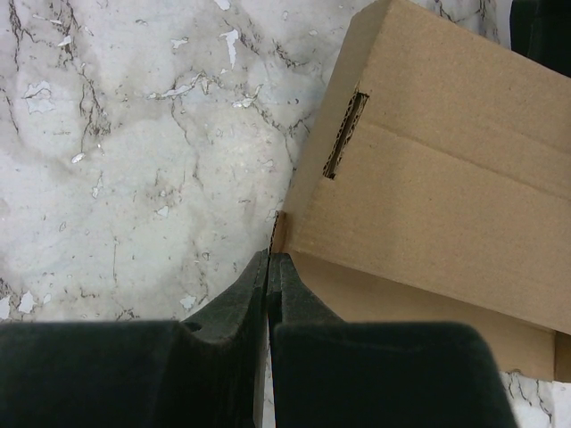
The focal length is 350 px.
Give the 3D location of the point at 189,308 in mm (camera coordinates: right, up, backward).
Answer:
(-46, -44, -165)

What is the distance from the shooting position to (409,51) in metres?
0.12

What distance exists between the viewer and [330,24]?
0.624 feet

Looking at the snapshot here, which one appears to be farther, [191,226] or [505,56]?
[191,226]

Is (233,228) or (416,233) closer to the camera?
(416,233)

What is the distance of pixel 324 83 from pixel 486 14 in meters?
0.12

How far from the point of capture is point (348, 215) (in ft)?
0.41

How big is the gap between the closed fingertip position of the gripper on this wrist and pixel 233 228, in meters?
0.03

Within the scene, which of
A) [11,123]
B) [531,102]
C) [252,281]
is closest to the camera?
[252,281]

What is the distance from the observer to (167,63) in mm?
170

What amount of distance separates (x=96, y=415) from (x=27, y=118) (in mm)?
173

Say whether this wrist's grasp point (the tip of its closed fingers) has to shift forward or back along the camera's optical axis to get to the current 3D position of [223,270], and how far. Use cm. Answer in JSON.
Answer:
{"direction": "forward", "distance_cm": 2.0}

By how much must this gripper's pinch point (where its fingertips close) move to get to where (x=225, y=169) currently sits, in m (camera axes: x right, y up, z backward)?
(-0.024, 0.041, -0.024)

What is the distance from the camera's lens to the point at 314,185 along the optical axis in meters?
0.12

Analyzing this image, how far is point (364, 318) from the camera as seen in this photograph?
174 mm

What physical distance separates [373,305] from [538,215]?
81mm

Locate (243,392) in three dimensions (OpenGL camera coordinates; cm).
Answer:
(-0.8, -3.1, -6.1)

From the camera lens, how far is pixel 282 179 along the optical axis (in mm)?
179

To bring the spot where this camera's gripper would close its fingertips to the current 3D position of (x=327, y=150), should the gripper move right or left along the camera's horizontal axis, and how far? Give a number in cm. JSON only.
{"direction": "right", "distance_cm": 2.1}

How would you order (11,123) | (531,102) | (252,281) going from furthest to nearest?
(11,123) > (531,102) > (252,281)

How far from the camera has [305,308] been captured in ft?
0.28

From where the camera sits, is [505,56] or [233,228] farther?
[233,228]

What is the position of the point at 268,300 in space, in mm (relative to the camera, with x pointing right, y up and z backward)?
(-5, -22, -94)

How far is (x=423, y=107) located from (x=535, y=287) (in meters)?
0.09

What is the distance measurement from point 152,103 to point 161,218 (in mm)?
55

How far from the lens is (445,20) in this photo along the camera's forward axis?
118 millimetres
